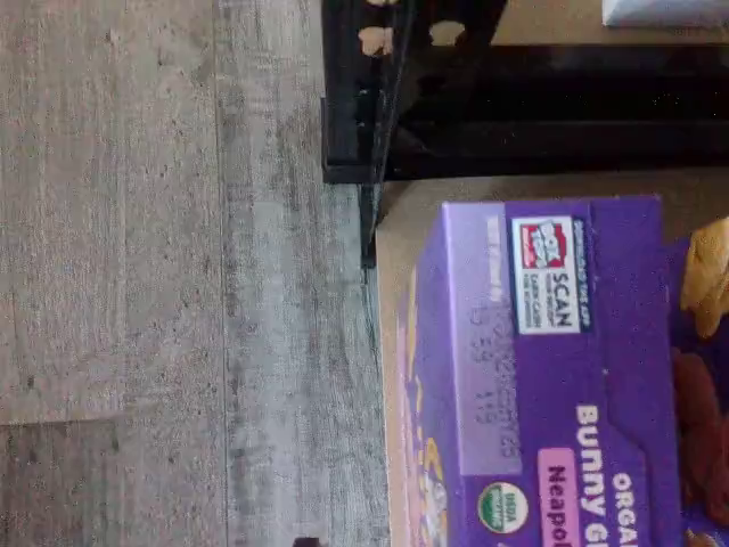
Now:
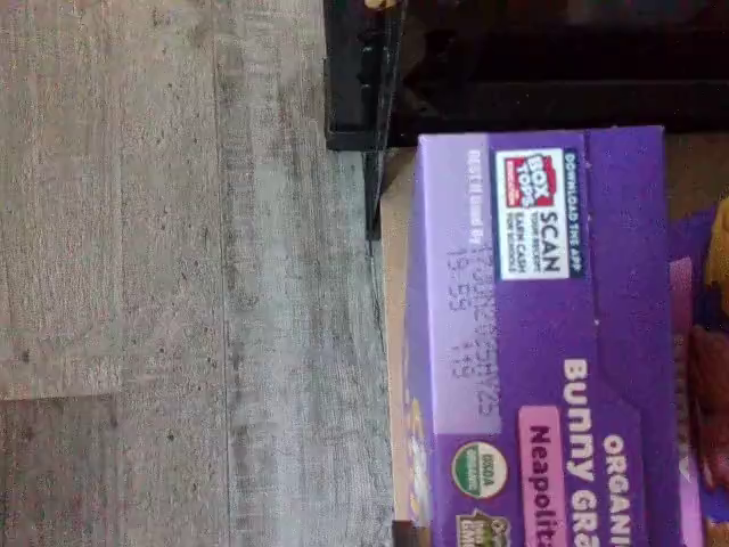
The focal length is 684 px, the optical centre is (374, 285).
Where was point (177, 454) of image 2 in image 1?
[177, 476]
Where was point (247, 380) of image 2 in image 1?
[246, 404]
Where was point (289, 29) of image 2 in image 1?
[288, 69]
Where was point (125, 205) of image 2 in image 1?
[130, 236]
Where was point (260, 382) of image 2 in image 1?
[258, 406]
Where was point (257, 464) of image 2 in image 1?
[256, 486]
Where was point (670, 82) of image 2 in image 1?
[645, 122]
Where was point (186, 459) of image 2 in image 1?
[185, 482]
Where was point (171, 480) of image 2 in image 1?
[171, 502]
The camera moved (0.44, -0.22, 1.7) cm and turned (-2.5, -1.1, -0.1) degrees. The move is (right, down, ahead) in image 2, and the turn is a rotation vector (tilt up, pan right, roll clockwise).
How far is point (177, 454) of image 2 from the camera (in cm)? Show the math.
In image 1: (177, 476)
Lens distortion: small
Without the rotation = (177, 476) rotated by (2.5, 1.1, 0.1) degrees = (193, 443)
Shift in x = 193 − 177 = 16 px
Pixels from centre = 193 − 374 = -181 px
Depth = (focal length × move right − pixels from centre × move ahead) ÷ shift = (684 × 0.44 − (-181) × 1.7) ÷ 16 = (300.96 − (-307.7)) ÷ 16 = 608.66 ÷ 16 = 38.0 cm
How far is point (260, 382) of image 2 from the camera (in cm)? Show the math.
In image 1: (258, 406)
Lens distortion: small
Without the rotation = (258, 406) rotated by (2.5, 1.1, 0.1) degrees = (272, 375)
Shift in x = 272 − 260 = 12 px
Pixels from centre = 272 − 374 = -102 px
Depth = (focal length × move right − pixels from centre × move ahead) ÷ shift = (684 × 0.44 − (-102) × 1.7) ÷ 12 = (300.96 − (-173.4)) ÷ 12 = 474.36 ÷ 12 = 39.5 cm
